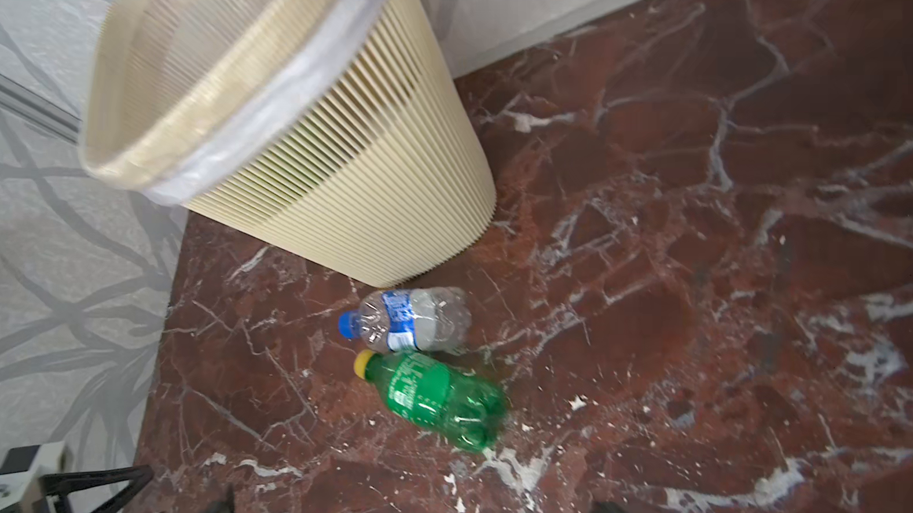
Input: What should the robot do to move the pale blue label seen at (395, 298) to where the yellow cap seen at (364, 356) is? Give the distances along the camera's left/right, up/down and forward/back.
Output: left 3.3 centimeters, then down 5.8 centimeters, then forward 0.8 centimeters
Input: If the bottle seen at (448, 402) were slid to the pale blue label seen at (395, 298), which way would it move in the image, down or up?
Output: up
